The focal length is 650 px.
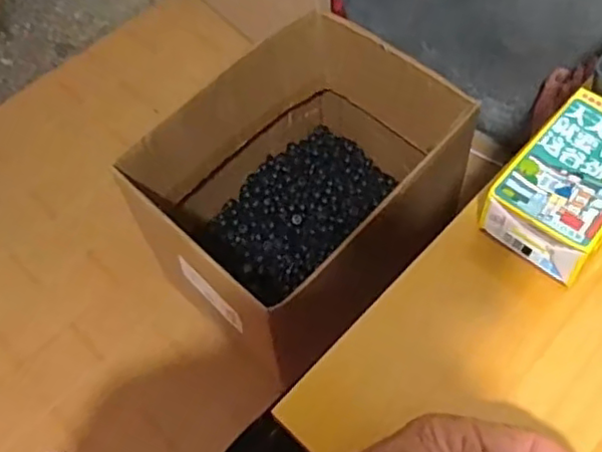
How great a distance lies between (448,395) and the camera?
34.8 cm

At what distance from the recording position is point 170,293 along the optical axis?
0.938 metres

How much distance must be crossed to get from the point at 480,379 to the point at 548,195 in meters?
0.110

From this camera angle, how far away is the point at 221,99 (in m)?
0.818

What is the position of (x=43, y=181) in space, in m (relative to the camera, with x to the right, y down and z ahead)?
(-0.437, -0.078, 1.090)

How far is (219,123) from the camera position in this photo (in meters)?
0.836

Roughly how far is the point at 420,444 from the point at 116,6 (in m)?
1.271

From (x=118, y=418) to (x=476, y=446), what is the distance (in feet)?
2.260

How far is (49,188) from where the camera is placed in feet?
3.550

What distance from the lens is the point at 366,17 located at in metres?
1.095

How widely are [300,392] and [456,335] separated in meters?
0.092

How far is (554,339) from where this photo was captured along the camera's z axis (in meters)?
0.367

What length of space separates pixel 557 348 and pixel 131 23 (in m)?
1.131

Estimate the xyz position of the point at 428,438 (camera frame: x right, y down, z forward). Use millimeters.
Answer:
(55, 90, 283)

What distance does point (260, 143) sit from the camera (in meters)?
0.989

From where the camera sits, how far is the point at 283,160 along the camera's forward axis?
1.008 m

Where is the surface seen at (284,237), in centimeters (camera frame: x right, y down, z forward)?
(-2.5, 1.5, 94.8)
